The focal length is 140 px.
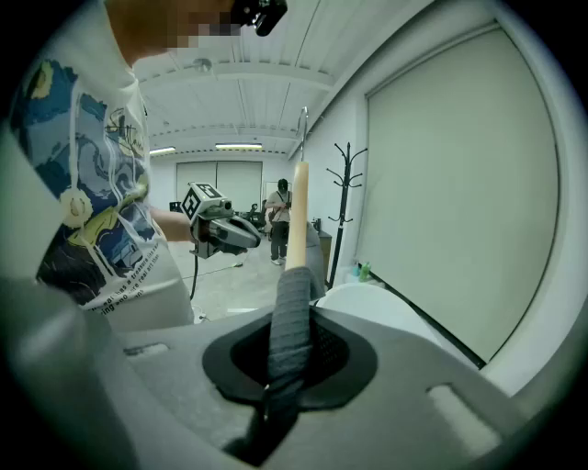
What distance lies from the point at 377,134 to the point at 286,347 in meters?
1.690

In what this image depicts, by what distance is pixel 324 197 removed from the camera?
219.8 cm

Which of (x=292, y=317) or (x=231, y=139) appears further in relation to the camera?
(x=231, y=139)

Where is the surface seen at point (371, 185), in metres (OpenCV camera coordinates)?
(0.782, -0.495, 1.264)

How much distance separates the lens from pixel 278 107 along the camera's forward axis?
2.064m

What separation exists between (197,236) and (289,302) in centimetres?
27.1

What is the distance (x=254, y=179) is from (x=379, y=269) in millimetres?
4826

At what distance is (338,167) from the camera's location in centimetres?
175.5

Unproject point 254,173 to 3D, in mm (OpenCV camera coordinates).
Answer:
(-1468, -2199, 4693)

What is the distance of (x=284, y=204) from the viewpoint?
228.1cm

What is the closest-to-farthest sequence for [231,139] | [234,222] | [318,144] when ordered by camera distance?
[234,222] < [318,144] < [231,139]

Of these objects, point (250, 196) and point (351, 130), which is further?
point (250, 196)

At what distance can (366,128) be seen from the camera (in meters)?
1.190

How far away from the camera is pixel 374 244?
4.102 feet

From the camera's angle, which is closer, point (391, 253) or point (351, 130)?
point (391, 253)

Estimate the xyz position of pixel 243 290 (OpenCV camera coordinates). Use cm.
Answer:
(-67.8, 75.1, 172.6)

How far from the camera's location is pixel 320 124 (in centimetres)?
231.5

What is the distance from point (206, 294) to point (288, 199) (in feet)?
6.186

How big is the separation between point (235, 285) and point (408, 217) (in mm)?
2123

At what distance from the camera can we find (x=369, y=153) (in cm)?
123.1

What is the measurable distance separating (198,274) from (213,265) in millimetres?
339

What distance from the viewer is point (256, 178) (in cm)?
475.5

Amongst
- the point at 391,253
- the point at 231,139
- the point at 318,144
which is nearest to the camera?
the point at 391,253
